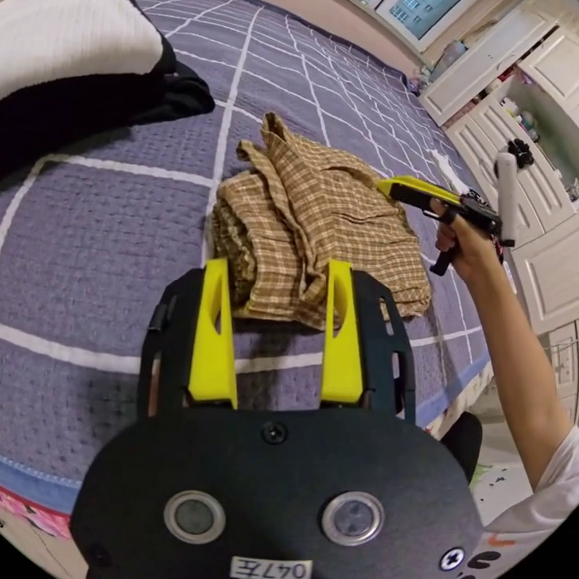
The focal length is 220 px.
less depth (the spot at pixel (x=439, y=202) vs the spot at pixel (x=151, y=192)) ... The spot at pixel (x=151, y=192).
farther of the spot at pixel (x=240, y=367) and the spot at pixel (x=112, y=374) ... The spot at pixel (x=240, y=367).
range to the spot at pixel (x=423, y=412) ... 25 cm.
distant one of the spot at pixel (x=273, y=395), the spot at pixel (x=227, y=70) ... The spot at pixel (x=227, y=70).
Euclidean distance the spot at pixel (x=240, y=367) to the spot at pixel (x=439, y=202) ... 30 cm.
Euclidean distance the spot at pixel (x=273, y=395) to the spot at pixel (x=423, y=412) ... 23 cm.
